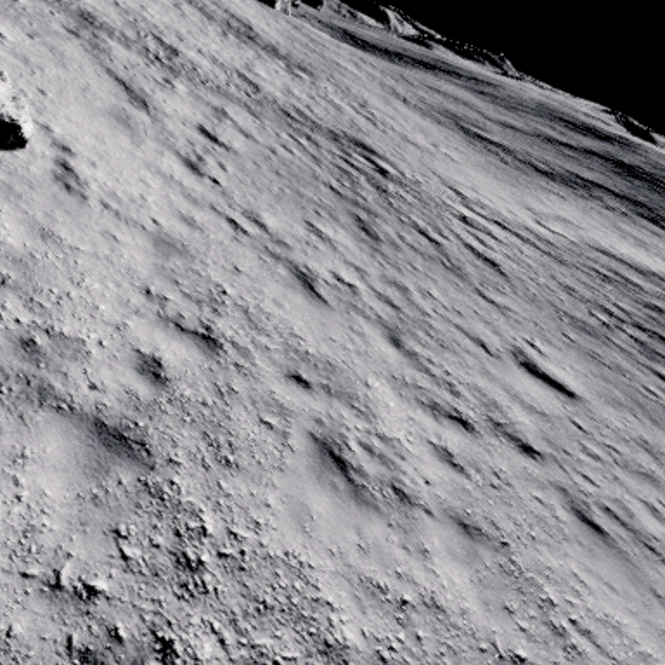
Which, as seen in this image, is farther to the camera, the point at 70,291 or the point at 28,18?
the point at 28,18

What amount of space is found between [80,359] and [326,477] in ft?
9.72

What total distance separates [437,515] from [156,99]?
12.4 metres

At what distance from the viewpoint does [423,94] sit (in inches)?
1826

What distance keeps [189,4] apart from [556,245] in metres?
23.0

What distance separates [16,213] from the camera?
23.9ft

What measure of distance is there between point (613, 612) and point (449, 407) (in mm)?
3370

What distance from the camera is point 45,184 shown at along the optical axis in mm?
8212

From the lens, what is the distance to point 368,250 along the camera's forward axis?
1290 centimetres

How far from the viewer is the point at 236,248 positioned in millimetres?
9730

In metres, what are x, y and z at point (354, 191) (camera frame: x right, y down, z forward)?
(0.65, -4.27, 16.36)

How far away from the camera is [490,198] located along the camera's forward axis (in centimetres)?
2527

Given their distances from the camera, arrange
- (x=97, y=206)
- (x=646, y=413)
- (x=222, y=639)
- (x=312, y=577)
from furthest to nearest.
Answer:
1. (x=646, y=413)
2. (x=97, y=206)
3. (x=312, y=577)
4. (x=222, y=639)

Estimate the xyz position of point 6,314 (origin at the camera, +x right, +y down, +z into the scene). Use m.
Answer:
(-3.43, -0.21, 5.86)

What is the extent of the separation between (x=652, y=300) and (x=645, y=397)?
32.5 feet

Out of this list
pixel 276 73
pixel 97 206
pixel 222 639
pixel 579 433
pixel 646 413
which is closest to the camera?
pixel 222 639

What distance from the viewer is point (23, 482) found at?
459 cm

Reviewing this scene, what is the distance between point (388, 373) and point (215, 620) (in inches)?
198

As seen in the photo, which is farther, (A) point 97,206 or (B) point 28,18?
(B) point 28,18

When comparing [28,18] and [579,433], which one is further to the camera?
[28,18]

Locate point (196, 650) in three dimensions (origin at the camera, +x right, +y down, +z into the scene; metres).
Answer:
(-1.01, 2.35, 4.26)

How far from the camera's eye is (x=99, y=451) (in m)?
5.18

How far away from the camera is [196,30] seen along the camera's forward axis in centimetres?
2482
